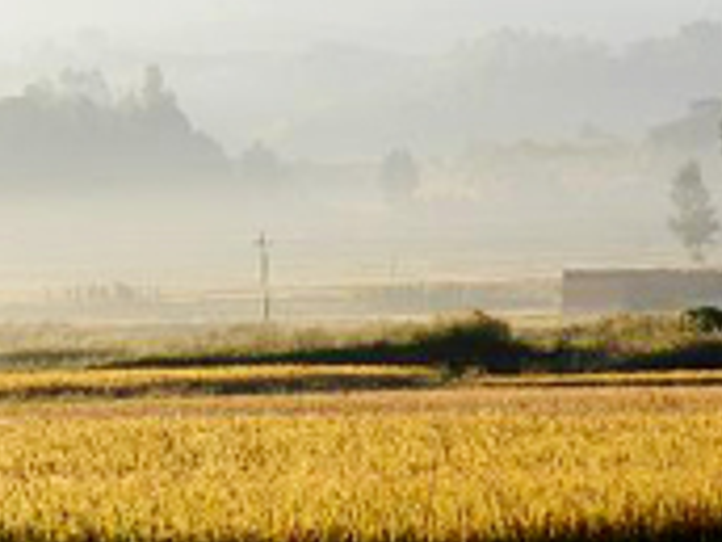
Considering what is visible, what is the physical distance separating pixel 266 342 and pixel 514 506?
144ft

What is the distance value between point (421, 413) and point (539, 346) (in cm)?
2859

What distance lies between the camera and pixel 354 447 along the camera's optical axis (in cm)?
2080

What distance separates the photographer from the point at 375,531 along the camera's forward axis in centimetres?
1422

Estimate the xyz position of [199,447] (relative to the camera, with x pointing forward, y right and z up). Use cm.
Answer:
(2099, -142, -155)

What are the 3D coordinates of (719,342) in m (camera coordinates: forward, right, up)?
(54.06, 8.01, -1.60)

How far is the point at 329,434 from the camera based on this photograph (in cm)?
2247

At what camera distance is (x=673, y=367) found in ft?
170

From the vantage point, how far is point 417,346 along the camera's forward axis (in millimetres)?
55672

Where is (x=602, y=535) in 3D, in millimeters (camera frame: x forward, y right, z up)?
(14636, 1464, -1610)

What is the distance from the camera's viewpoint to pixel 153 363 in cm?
5444

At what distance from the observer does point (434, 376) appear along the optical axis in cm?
4512

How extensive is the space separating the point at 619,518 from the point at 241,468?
4.60 m

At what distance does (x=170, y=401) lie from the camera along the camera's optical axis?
36.5 m

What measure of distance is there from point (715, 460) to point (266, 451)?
4167 mm

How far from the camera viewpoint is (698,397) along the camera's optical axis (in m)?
32.5

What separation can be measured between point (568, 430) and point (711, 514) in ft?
23.5

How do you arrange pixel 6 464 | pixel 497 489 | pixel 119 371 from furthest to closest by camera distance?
1. pixel 119 371
2. pixel 6 464
3. pixel 497 489

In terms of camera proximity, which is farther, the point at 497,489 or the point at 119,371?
the point at 119,371

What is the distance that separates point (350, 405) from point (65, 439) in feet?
32.9

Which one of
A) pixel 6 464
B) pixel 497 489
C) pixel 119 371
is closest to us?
pixel 497 489
